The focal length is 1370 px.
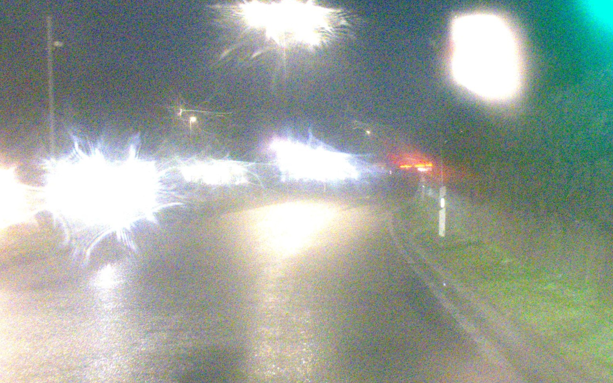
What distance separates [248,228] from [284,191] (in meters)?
2.60

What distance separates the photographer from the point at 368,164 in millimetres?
69098

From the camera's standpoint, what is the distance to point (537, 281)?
16.0 metres

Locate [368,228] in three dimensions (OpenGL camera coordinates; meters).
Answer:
(3.10, -1.84, -69.06)

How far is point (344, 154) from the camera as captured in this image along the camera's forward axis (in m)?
68.9

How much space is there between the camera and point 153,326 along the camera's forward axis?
13.5 m

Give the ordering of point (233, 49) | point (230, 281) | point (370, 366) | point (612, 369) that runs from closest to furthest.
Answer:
1. point (612, 369)
2. point (370, 366)
3. point (230, 281)
4. point (233, 49)

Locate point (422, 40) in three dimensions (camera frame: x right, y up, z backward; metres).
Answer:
(1.92, 2.50, -22.75)

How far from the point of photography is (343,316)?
1445cm

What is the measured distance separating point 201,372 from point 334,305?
5.11 meters

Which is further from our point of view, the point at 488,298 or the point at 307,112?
the point at 307,112

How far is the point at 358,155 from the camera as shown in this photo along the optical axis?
69042 millimetres

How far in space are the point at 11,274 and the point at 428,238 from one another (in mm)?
10463

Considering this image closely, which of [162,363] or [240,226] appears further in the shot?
[240,226]

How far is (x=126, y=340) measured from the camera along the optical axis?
40.0 feet

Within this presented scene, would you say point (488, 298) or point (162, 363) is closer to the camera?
point (162, 363)

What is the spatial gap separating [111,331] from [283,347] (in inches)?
75.6

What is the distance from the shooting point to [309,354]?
1157cm

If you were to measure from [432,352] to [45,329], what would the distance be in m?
3.80

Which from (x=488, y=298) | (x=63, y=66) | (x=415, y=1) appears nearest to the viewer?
(x=488, y=298)

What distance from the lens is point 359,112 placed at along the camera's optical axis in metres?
68.8

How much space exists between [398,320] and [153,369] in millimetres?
4333

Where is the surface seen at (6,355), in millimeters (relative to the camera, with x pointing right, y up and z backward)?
(-2478, -1346, -11415)
